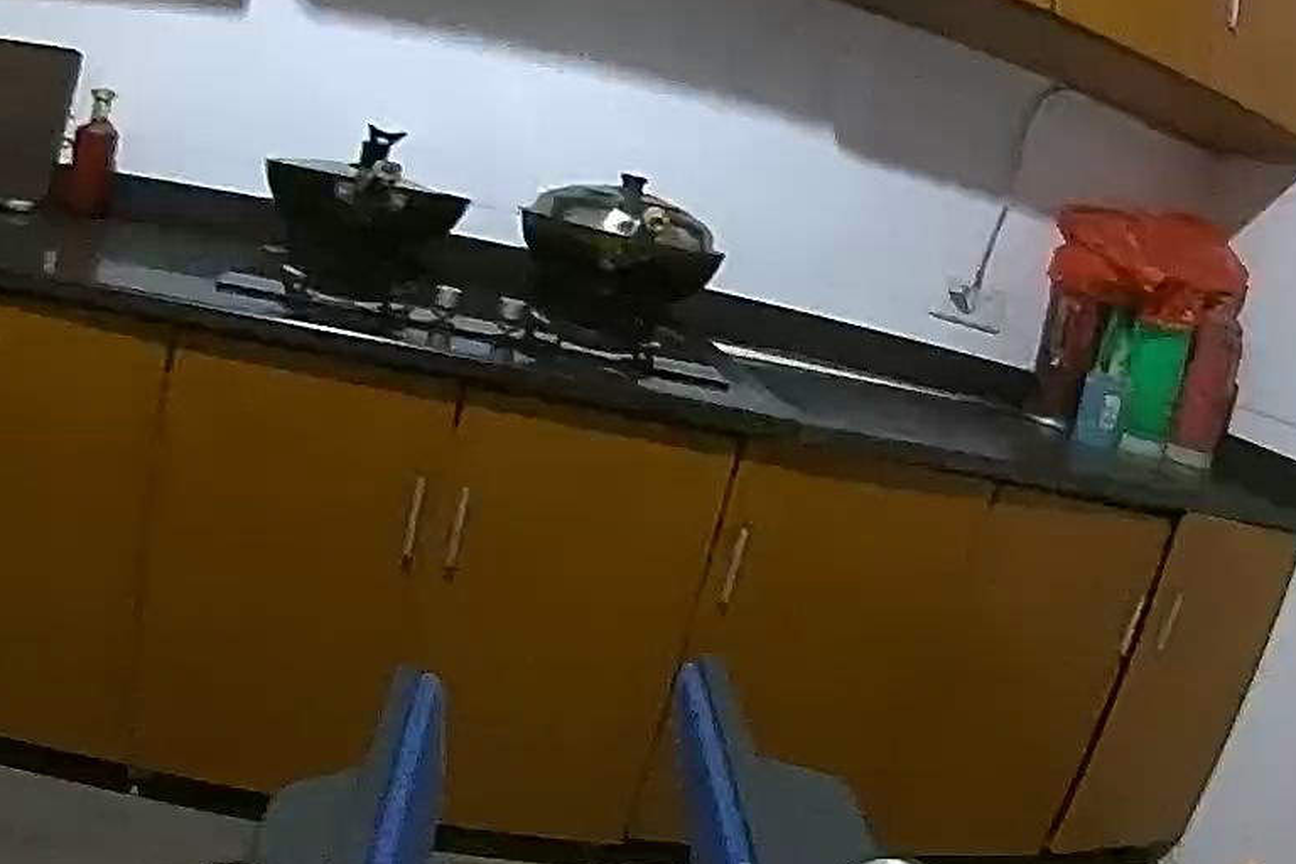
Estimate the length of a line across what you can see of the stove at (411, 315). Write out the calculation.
Physical span ≈ 79.1 cm
Endpoints: (216, 280), (738, 376)
Span in pixels = √((738 - 216)² + (376 - 280)²) = 531 px
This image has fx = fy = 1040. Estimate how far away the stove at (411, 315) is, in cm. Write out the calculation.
Depth = focal length × physical span / span in pixels = 1040 × 79.1 / 531 = 154.9 cm
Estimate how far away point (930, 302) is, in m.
1.99
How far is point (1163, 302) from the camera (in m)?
1.77
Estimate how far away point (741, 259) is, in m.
1.92
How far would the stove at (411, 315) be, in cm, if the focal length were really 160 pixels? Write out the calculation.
Depth = focal length × physical span / span in pixels = 160 × 79.1 / 531 = 23.8 cm
